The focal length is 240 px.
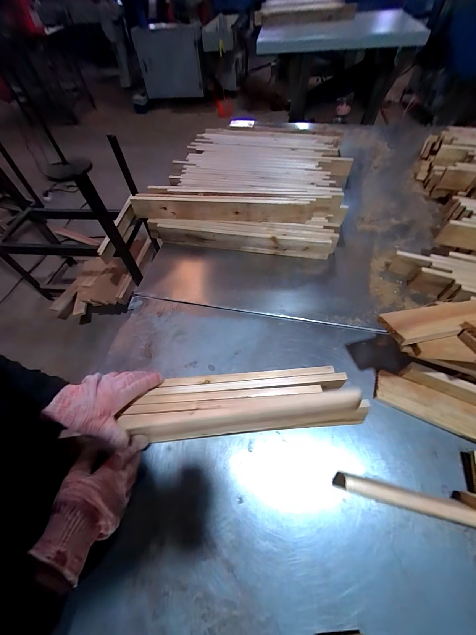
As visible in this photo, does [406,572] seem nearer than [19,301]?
Yes

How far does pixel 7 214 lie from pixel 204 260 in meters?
2.226

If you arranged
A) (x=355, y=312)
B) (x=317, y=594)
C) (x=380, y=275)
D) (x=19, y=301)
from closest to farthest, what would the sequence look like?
(x=317, y=594), (x=355, y=312), (x=380, y=275), (x=19, y=301)

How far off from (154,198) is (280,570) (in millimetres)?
837

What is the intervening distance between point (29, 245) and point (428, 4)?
8.693ft

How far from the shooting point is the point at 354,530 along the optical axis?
0.386 meters

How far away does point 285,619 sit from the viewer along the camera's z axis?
1.111 feet

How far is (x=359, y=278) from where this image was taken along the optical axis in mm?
658

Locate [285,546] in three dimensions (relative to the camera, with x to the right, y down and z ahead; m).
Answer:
(0.072, 0.346, 0.380)

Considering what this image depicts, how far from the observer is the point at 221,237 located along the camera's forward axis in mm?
704

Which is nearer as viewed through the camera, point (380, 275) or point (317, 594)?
point (317, 594)

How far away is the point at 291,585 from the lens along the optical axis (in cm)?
35.6

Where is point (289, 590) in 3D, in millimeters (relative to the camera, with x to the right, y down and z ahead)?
(73, 383, 353)

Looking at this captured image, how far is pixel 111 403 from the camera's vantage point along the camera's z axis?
39.5 centimetres

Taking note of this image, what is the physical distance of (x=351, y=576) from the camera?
14.18 inches

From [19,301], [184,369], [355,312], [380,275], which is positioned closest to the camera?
[184,369]

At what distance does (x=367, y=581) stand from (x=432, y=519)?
13.4cm

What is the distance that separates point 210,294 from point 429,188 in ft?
2.840

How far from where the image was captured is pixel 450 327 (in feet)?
1.314

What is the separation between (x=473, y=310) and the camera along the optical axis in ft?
1.415

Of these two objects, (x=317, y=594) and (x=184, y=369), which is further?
(x=184, y=369)

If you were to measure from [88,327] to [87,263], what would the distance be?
1.818ft

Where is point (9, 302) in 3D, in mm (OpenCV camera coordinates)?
(-1421, -101, 1502)
